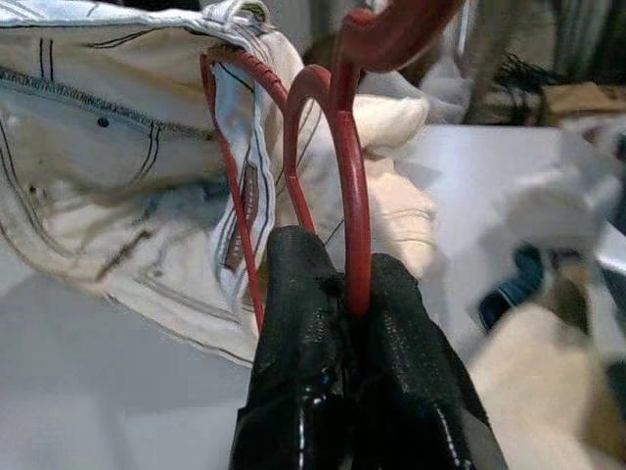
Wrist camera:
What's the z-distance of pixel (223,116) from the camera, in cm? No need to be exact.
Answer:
approximately 22 cm
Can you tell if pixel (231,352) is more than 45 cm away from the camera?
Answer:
no
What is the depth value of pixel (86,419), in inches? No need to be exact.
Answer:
approximately 9 in
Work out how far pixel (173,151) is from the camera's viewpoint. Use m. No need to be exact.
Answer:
approximately 0.34 m
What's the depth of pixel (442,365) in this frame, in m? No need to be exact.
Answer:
approximately 0.06 m
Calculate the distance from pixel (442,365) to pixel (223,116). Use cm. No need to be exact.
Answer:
approximately 19 cm
